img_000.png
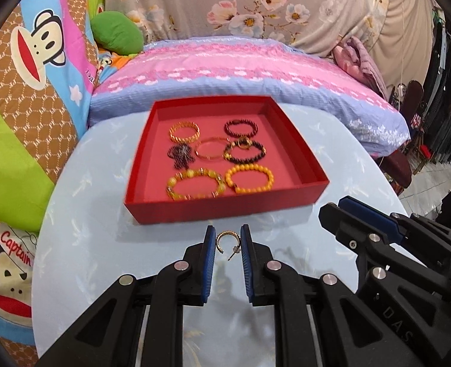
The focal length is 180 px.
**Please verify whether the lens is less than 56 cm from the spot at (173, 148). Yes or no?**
yes

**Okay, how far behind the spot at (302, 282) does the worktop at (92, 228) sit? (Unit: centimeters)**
About 13.7 cm further away.

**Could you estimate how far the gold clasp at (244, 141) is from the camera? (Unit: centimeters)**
Around 31.3 cm.

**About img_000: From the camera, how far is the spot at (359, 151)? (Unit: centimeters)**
It's 33.2 cm away.

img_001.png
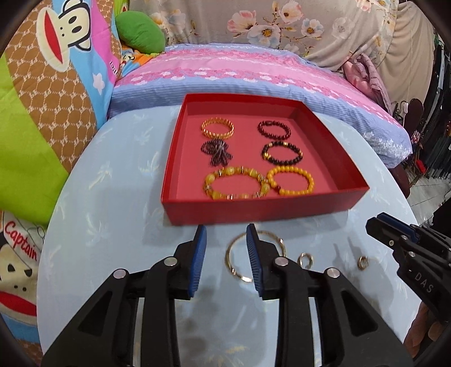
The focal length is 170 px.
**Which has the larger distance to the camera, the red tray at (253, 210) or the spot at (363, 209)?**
the spot at (363, 209)

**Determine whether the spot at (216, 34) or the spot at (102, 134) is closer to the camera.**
The spot at (102, 134) sits closer.

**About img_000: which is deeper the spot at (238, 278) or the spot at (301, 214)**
I think the spot at (301, 214).

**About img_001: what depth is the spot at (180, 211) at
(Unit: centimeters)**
It's about 15.3 cm away.

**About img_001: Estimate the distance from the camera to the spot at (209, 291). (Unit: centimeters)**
It's about 13.9 cm away.

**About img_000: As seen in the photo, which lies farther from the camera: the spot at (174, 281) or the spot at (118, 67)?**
The more distant is the spot at (118, 67).

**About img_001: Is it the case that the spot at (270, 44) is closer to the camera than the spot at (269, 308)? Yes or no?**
no

